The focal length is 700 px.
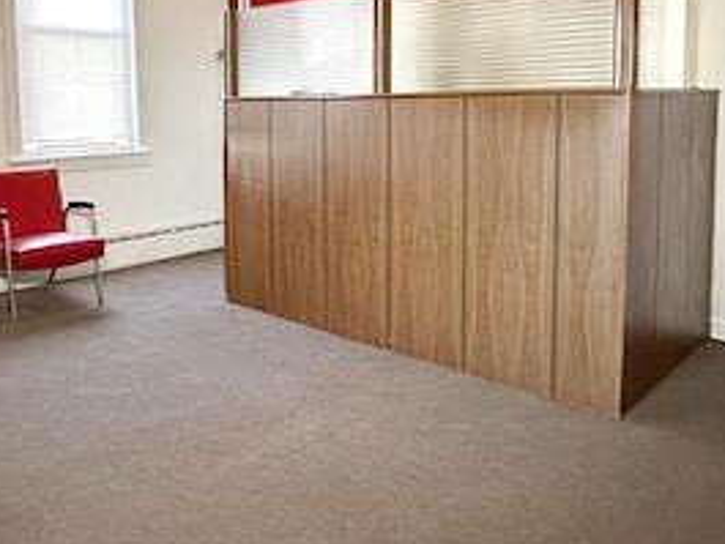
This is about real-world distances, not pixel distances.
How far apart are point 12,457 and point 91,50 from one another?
3.57 meters

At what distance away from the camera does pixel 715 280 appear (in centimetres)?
418

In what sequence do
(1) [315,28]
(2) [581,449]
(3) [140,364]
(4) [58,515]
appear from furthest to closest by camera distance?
(1) [315,28]
(3) [140,364]
(2) [581,449]
(4) [58,515]

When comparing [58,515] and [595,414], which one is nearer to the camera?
[58,515]

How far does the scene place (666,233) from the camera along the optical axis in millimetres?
3492

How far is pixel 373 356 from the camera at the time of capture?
155 inches

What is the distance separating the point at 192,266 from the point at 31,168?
5.12 feet

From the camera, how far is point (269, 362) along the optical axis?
3823mm

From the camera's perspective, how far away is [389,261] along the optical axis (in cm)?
390

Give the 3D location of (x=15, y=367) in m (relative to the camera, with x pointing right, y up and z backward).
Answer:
(-1.86, -0.48, -3.68)

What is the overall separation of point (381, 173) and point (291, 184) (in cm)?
72

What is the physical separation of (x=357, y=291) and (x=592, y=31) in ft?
6.30

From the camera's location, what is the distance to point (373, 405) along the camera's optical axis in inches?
131

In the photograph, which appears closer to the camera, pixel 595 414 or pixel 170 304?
pixel 595 414

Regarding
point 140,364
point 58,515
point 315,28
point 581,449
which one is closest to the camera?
point 58,515

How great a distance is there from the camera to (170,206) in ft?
19.7

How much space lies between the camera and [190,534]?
2.37 m

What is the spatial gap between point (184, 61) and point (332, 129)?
8.39ft

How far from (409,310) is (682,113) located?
5.56 ft

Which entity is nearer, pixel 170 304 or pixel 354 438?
pixel 354 438

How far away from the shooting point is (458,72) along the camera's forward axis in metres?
4.28

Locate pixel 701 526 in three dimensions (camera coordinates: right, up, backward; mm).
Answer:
(1069, -778, -2514)

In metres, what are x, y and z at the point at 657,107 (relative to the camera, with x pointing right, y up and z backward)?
(1.32, 0.77, -3.19)
